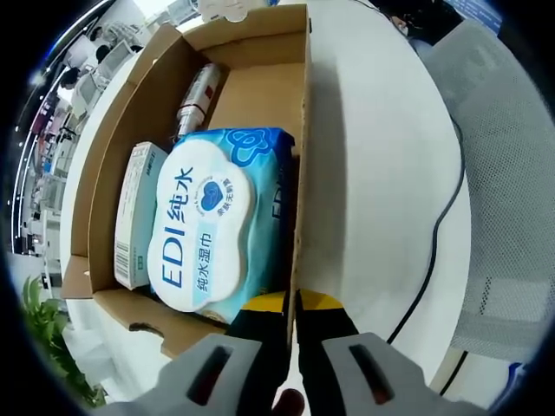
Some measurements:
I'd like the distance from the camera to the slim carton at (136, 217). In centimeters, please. 9.9 cm
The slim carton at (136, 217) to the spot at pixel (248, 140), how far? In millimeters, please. 99 mm
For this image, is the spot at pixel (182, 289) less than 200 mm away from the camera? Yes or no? yes
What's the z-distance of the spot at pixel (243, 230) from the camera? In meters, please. 0.090 m
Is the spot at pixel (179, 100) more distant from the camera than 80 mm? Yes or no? yes
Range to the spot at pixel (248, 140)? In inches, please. 4.2 in
